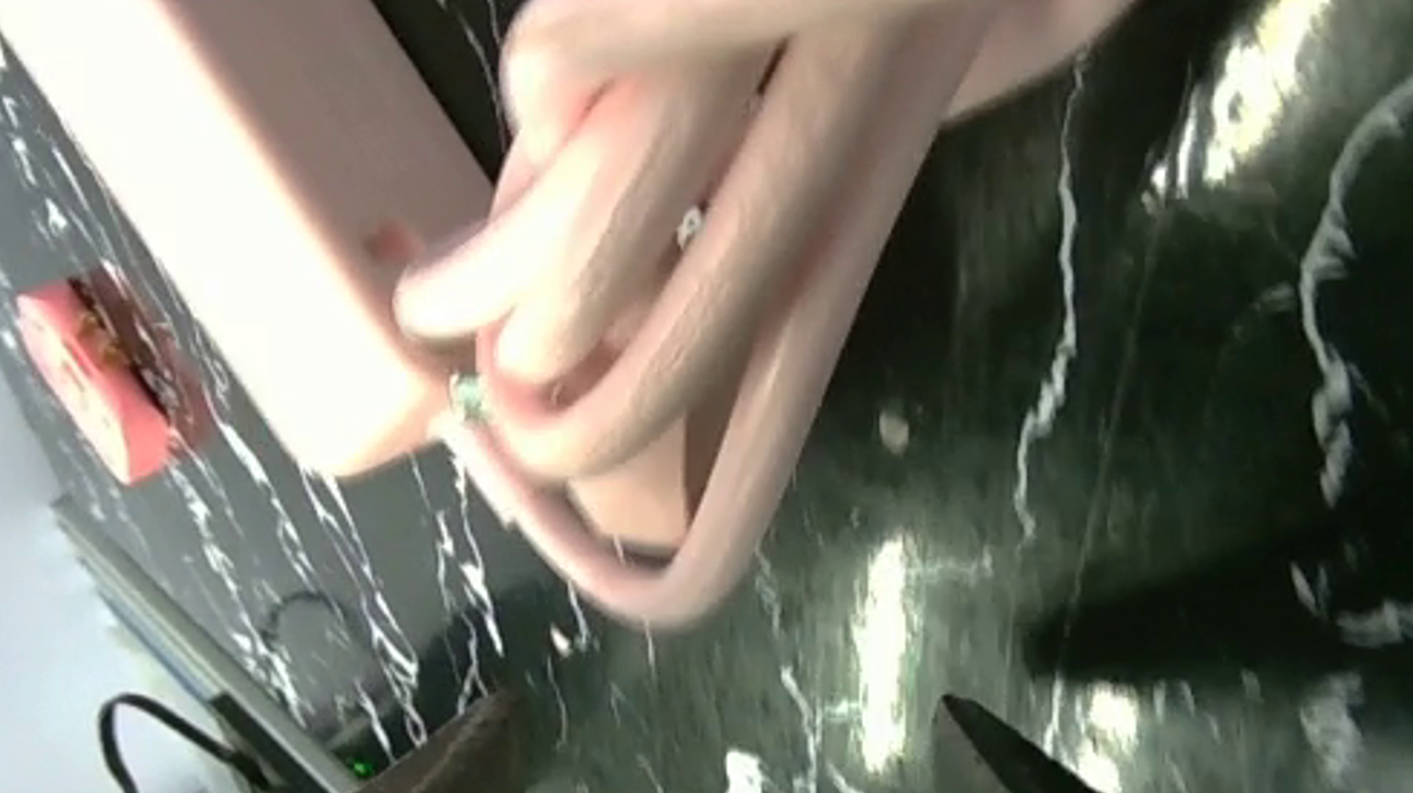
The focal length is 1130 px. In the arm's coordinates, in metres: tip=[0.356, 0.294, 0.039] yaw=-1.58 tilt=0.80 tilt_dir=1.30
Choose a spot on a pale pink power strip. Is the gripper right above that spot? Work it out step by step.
Pale pink power strip: at (183, 7)
Where the gripper would land: (868, 610)
Offset right in the picture ≈ -0.086 m
Offset up in the picture ≈ 0.075 m
Picture right, in the arm's axes = (cos(yaw), sin(yaw)) = (cos(-1.58), sin(-1.58)) = (-0.009, -1.000)
Picture up, in the arm's axes = (-sin(yaw), cos(yaw)) = (1.000, -0.009)
Move = offset right × picture right + offset up × picture up = -0.086 × (-0.009, -1.000) + 0.075 × (1.000, -0.009) = (0.076, 0.085) m
New position = tip + move = (0.356, 0.294) + (0.076, 0.085) = (0.432, 0.379) m
Length of the move = √(0.076² + 0.085²) = 0.114 m
Lined up (within 0.02 m)? 0.114 ≥ 0.02, so no
